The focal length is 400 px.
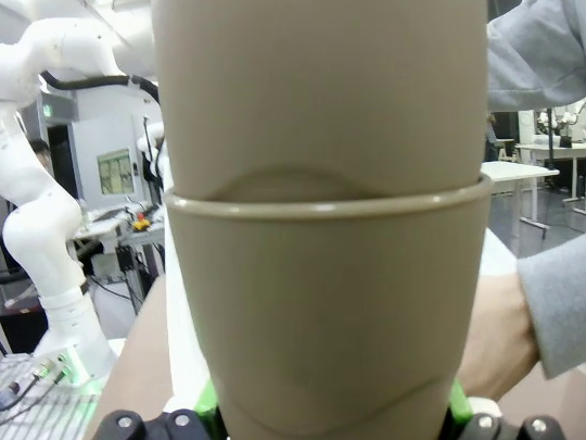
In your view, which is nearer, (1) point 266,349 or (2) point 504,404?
(1) point 266,349

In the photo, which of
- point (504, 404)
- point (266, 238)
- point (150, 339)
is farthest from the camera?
point (150, 339)

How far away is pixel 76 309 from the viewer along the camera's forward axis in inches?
29.38

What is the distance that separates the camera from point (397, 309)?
0.064 metres

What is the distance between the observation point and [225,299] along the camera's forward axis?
69mm

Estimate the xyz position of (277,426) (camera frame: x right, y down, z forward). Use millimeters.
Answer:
(-4, 44, 77)

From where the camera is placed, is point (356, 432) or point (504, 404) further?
point (504, 404)

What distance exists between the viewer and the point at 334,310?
6.3 centimetres

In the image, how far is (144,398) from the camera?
46.3cm

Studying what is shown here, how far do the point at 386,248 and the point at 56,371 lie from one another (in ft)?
3.003

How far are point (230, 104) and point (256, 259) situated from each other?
24 mm

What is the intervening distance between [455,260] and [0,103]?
2.932 ft

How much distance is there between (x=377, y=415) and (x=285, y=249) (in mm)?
42

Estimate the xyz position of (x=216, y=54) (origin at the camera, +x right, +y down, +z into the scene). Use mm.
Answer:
(-12, -26, 57)

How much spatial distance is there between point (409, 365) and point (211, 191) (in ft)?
0.160

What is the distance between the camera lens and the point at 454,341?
75mm

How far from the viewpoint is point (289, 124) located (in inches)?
2.24

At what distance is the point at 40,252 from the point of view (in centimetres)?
67.4

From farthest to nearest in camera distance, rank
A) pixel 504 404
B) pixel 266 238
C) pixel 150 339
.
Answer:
pixel 150 339 > pixel 504 404 > pixel 266 238

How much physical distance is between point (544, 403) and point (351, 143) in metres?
0.373

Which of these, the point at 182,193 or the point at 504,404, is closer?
the point at 182,193

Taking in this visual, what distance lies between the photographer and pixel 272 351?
69mm

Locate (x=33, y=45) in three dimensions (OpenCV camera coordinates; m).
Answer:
(-0.525, -0.360, 0.626)
